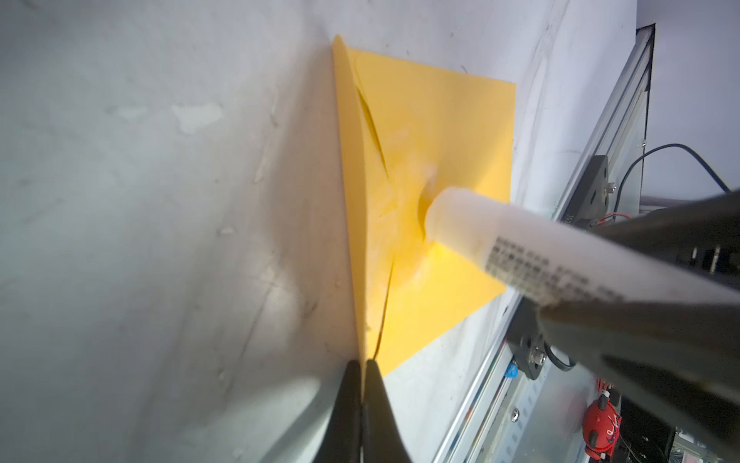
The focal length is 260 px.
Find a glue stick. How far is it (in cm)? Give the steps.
Position in the image: (553, 261)
Edges: (567, 301), (591, 234)
Apparent span = sqrt((591 - 567)^2 + (301 - 234)^2) = 71 px
Real span ≈ 2.1 cm
Depth = focal length * real span / apparent span = 260 * 2.1 / 71 = 7.7 cm
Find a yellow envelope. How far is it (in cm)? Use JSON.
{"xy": [425, 119], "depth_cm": 9.7}
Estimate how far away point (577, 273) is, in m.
0.073
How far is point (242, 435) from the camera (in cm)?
7.6
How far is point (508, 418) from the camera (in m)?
0.209
